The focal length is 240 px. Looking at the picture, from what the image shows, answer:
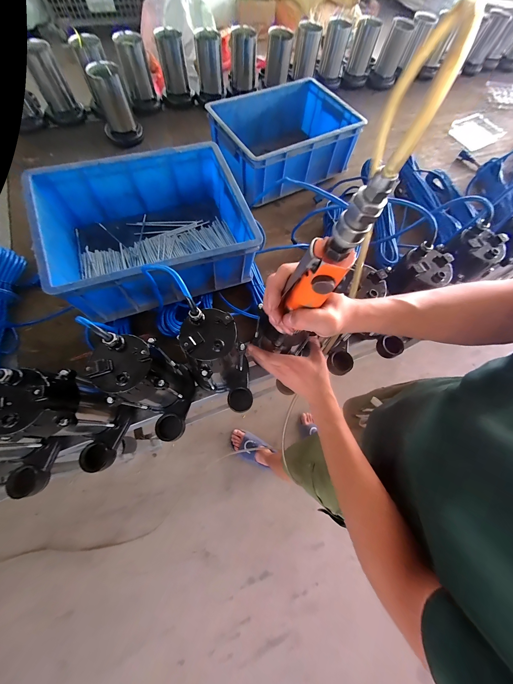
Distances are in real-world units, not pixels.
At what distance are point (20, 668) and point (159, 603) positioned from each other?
45.3 centimetres

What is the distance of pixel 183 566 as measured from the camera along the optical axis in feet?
3.57

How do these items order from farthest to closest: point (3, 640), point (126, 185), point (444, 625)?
point (3, 640), point (126, 185), point (444, 625)

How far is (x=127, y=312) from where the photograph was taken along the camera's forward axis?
55.2 centimetres

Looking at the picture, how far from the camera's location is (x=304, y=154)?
0.70m

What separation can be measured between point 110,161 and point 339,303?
59.0cm

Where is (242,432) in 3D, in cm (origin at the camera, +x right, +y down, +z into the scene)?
(-7.5, 47.5, 126.4)

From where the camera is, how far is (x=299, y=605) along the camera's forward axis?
107.0 cm

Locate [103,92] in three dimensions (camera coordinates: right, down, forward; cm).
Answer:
(-47.4, -77.3, 74.8)

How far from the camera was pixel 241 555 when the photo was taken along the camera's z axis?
1.10 metres

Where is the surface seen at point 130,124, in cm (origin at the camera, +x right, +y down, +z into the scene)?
(-43.2, -74.6, 83.0)

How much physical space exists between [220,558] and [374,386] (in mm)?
1164

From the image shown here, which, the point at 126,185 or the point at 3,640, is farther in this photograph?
the point at 3,640

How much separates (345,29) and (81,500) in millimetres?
2398

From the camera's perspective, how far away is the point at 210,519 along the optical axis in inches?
46.17

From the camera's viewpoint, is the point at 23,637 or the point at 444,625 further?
the point at 23,637

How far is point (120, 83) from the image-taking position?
29.03 inches

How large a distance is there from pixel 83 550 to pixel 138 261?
1.33 metres

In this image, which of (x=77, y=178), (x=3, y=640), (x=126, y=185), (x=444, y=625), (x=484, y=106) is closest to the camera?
(x=444, y=625)

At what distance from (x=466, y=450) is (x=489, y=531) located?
72 mm

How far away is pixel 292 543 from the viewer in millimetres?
1131

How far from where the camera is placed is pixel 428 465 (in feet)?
0.93

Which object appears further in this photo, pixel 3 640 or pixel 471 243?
pixel 3 640
